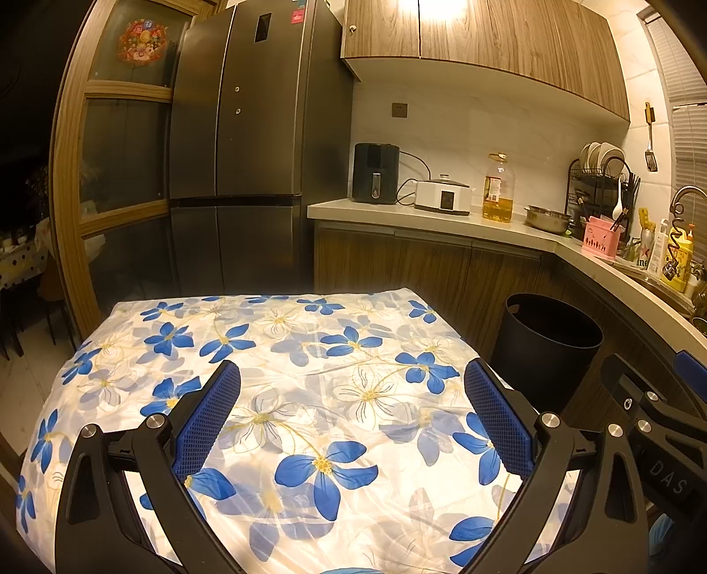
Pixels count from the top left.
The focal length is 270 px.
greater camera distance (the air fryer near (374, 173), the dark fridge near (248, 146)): the air fryer
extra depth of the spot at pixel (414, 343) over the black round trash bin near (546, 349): 12.5 cm
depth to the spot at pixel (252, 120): 81.9 cm
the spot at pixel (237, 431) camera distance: 25.6 cm
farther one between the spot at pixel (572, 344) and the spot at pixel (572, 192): the spot at pixel (572, 192)
